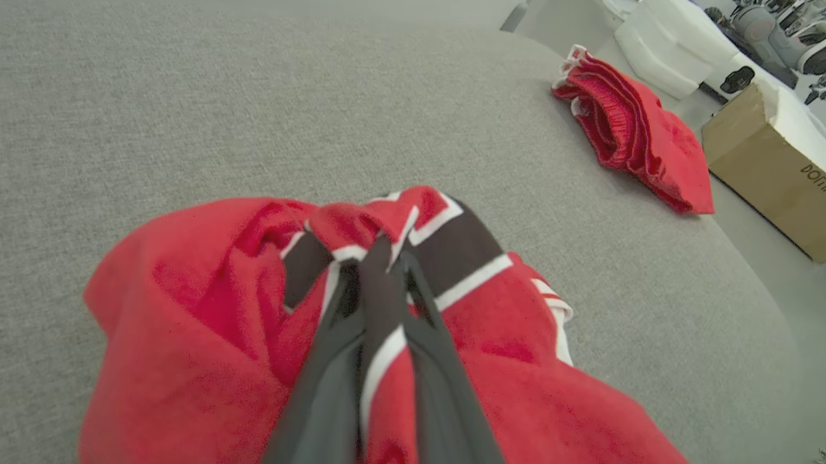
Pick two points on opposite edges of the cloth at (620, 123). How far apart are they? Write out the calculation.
Real size ~ 18.5 cm
Endpoints: (555, 82), (708, 178)
Size in the image = sqrt((708 - 555)**2 + (178 - 82)**2) = 181 px
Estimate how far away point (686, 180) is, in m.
0.388
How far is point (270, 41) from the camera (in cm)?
27.9
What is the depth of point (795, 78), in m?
1.997
